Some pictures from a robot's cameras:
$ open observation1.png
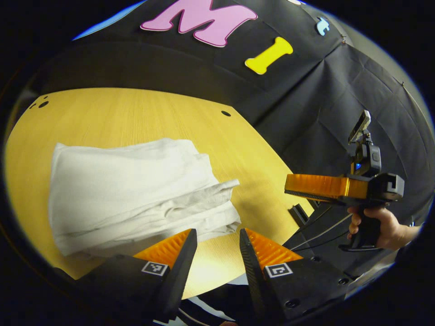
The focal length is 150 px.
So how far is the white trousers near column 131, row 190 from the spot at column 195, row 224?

11.8 cm

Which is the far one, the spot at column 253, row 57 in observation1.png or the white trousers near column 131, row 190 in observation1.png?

The spot at column 253, row 57 in observation1.png

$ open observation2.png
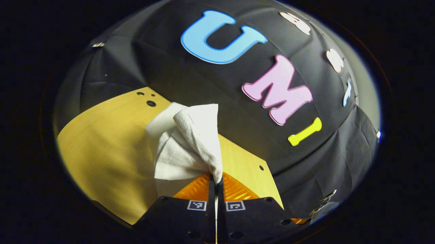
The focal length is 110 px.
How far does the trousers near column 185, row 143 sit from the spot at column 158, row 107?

46.1 cm

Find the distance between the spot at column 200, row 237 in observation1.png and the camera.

20.1 cm

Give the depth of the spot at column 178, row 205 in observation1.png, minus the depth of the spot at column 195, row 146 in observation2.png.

10.5 cm

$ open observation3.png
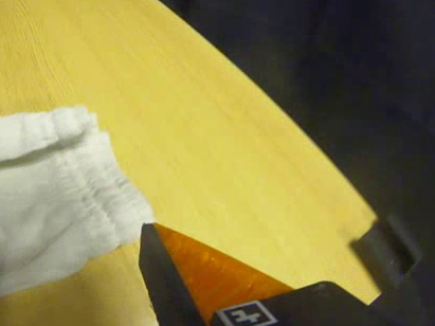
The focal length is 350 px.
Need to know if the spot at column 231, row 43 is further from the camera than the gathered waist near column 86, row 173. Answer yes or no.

Yes

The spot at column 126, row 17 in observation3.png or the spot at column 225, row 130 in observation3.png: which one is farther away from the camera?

The spot at column 126, row 17 in observation3.png

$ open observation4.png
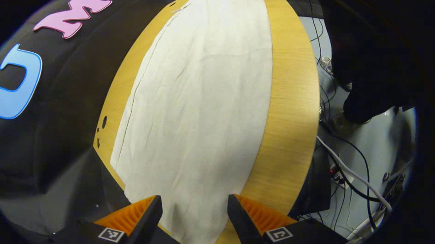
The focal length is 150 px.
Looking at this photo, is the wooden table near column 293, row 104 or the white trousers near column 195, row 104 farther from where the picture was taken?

The white trousers

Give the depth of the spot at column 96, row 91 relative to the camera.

51.1 cm

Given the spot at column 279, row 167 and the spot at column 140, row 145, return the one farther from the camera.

The spot at column 140, row 145

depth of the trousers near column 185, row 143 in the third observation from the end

11.6 cm

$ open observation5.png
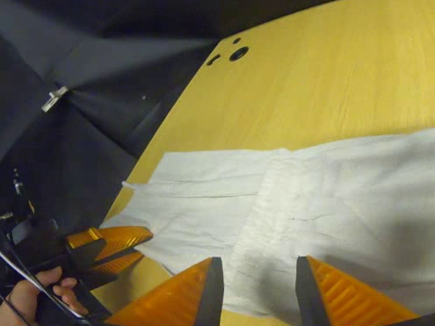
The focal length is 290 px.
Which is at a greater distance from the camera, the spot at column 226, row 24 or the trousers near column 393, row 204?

The spot at column 226, row 24

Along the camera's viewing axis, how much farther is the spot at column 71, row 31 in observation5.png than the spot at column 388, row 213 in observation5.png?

54.1 cm

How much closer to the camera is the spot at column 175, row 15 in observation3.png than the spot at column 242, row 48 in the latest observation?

16.5 cm

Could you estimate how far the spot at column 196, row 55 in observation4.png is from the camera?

23.9 cm

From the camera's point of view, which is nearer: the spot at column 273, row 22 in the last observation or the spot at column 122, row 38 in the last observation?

The spot at column 273, row 22 in the last observation

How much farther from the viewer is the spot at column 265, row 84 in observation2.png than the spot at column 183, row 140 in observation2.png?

29.2 cm

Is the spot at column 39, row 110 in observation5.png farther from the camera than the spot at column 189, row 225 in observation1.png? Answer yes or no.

Yes

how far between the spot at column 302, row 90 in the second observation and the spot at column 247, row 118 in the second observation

31.5 cm

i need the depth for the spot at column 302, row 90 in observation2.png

36.2 cm

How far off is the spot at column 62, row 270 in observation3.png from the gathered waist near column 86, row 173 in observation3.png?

8.7 cm

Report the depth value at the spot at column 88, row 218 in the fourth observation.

29.1 cm

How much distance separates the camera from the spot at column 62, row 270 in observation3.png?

20.4 cm

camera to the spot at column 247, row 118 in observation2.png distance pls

51.5 cm

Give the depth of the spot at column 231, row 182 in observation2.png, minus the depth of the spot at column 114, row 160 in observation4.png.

-23.5 cm

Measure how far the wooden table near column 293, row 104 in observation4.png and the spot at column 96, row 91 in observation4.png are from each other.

75.8 cm

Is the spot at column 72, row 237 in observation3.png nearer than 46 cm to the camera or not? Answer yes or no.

Yes

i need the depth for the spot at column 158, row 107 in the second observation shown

47.9 cm

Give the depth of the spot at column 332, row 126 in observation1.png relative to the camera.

55.8 cm

